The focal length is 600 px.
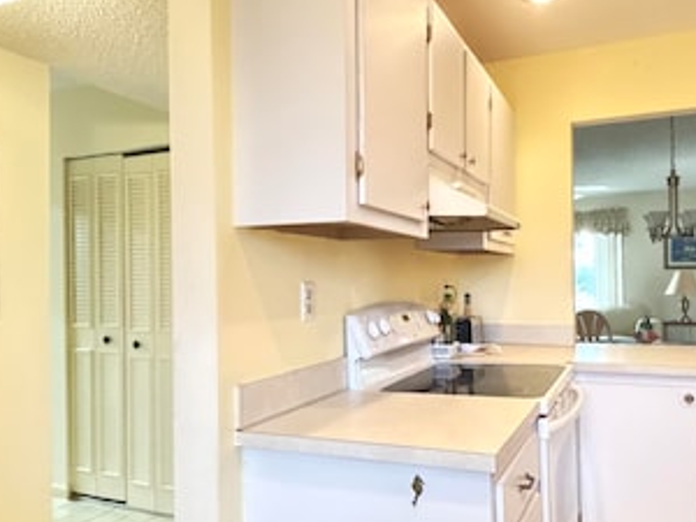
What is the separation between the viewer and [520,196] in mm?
3189

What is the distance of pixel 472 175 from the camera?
7.67 feet

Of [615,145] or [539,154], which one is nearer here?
[539,154]

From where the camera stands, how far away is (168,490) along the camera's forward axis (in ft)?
11.1

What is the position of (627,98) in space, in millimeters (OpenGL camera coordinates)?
(1408, 808, -2967)

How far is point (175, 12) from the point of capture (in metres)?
1.50

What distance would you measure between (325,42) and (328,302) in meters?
0.85

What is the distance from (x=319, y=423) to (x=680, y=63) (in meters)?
2.55

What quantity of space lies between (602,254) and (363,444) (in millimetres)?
5137

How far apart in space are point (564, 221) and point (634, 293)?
10.1 ft

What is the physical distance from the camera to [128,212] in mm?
3466

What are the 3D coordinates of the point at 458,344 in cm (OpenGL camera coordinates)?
(56, -42, -295)

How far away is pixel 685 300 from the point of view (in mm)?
5350

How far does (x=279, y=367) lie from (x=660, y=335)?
462 centimetres

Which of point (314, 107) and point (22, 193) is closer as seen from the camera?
point (314, 107)

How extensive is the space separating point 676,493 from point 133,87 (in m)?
3.01

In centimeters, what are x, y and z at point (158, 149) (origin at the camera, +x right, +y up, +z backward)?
(-103, 61, -339)

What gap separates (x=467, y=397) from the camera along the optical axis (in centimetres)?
177

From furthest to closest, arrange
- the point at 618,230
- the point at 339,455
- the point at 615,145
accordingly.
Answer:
1. the point at 618,230
2. the point at 615,145
3. the point at 339,455

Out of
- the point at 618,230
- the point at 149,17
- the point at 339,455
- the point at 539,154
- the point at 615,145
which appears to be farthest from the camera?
the point at 618,230

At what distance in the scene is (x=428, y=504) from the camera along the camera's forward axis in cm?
128

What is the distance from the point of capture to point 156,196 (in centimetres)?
340

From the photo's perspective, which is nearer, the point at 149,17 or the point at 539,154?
the point at 149,17
